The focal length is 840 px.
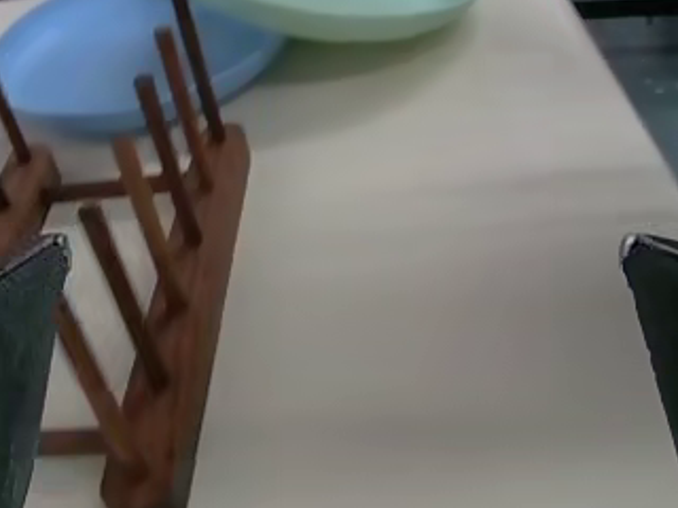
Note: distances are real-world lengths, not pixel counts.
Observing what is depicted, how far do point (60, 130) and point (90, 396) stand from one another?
0.229 metres

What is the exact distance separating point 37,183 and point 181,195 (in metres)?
0.094

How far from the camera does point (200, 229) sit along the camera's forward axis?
0.347 meters

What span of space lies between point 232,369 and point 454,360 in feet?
0.265

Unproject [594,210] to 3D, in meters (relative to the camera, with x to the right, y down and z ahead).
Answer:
(0.104, -0.018, 0.349)

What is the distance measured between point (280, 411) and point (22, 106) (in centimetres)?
25.5

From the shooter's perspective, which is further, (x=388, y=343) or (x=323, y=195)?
(x=323, y=195)

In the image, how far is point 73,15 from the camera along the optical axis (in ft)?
1.773

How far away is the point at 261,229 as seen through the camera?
367 mm

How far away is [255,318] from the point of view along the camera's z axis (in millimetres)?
327

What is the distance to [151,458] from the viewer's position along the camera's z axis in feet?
0.881

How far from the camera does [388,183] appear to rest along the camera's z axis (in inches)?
14.95

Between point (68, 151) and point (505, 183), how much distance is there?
0.226 metres

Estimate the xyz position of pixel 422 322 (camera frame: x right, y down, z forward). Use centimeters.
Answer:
(3.0, 2.5, 31.4)

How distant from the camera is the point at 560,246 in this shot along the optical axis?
0.336m

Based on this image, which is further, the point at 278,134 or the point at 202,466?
the point at 278,134

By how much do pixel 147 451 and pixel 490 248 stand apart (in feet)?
0.513

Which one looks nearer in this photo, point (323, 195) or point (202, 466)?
point (202, 466)

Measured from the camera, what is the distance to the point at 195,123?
0.369 metres

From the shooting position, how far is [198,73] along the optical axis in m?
0.391

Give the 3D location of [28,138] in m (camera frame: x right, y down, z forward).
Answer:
(-0.172, -0.064, 0.449)
